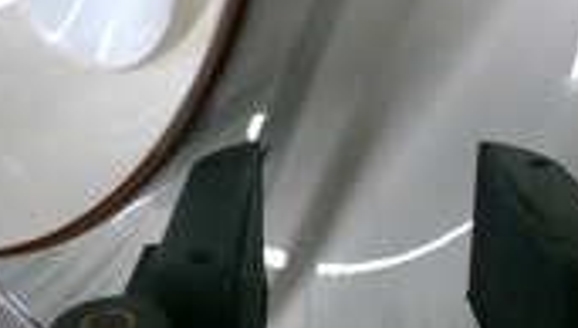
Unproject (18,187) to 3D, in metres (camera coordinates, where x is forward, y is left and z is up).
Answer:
(0.130, 0.047, -0.004)

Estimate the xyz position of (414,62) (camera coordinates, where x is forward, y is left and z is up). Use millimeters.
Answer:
(147, -25, 20)

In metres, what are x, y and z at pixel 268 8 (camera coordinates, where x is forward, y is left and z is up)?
(0.091, 0.002, 0.019)

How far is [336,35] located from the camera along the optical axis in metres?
0.151

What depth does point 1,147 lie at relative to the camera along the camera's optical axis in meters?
0.141

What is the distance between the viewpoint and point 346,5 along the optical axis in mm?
148

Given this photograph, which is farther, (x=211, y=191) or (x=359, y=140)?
(x=359, y=140)

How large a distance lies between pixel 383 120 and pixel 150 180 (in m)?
0.076

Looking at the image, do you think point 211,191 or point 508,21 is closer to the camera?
point 211,191

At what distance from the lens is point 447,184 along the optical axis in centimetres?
15.1

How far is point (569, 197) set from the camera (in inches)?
3.32

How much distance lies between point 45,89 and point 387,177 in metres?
0.073

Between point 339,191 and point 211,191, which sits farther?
point 339,191

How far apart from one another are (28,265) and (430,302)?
0.095 m

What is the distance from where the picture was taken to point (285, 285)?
0.173 meters

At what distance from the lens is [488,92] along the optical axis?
0.466 feet

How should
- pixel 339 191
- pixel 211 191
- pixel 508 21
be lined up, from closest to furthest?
1. pixel 211 191
2. pixel 508 21
3. pixel 339 191

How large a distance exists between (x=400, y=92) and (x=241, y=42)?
0.069m

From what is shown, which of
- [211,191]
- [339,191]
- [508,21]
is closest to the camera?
[211,191]

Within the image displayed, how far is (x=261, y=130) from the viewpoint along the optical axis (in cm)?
16.2

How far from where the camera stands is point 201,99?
8.8 cm
